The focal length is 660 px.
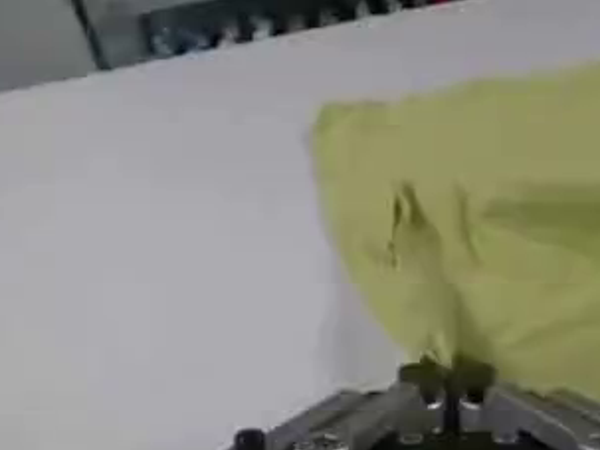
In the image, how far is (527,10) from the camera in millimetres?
561

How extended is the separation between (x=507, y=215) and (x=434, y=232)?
37 mm

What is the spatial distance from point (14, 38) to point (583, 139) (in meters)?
1.879

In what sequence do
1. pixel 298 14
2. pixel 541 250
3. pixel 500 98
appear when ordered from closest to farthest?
pixel 541 250, pixel 500 98, pixel 298 14

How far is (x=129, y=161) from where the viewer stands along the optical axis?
467 millimetres

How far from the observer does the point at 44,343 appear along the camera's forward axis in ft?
1.044

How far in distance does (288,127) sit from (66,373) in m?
0.226

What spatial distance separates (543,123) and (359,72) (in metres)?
0.184

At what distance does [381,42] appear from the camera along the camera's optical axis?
0.561 metres

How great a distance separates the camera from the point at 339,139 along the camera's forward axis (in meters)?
0.403

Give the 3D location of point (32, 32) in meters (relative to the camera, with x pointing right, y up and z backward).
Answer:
(-0.716, 0.526, -1.908)

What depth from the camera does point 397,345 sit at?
0.256 m

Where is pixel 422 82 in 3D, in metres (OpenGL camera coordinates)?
(0.092, 0.106, -0.475)

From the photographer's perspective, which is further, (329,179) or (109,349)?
(329,179)

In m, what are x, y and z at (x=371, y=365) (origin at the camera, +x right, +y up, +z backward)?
(0.028, -0.054, -0.253)

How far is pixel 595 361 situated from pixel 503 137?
179mm

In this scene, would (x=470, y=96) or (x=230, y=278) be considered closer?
(x=230, y=278)

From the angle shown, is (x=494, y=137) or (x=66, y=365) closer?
(x=66, y=365)

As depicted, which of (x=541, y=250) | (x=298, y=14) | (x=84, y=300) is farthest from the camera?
(x=298, y=14)

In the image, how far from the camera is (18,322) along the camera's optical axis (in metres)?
0.337

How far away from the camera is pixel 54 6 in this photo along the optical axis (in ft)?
6.151

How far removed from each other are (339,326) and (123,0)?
3.831ft

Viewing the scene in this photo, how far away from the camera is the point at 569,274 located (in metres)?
0.264
